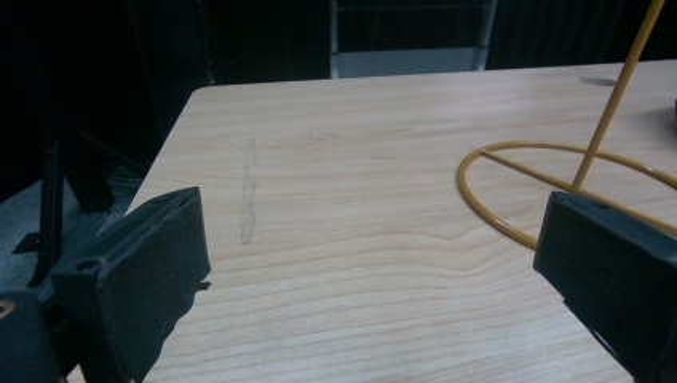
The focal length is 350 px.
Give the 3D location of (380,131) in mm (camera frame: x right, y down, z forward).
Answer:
(41, -59, 341)

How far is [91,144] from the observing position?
116.3 cm

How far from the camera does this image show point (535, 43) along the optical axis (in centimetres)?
221.3

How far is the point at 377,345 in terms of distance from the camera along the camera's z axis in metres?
0.147

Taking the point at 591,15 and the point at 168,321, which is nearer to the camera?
the point at 168,321

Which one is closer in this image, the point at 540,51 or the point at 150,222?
the point at 150,222

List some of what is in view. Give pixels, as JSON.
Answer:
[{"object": "wire stand", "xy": [610, 112]}]

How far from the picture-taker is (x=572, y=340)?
0.484 ft

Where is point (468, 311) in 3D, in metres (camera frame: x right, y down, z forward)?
(0.061, 0.056, 0.161)

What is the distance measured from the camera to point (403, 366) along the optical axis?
13.9 cm

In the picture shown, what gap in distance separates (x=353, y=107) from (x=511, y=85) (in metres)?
0.235

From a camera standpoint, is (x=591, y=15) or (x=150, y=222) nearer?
(x=150, y=222)

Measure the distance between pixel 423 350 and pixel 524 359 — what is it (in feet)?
0.133

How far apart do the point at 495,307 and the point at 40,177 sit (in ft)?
4.577

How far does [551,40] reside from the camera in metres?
2.217

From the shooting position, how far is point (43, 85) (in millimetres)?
1014

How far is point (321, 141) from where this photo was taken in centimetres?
32.3

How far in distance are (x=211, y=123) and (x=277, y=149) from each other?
0.101 meters
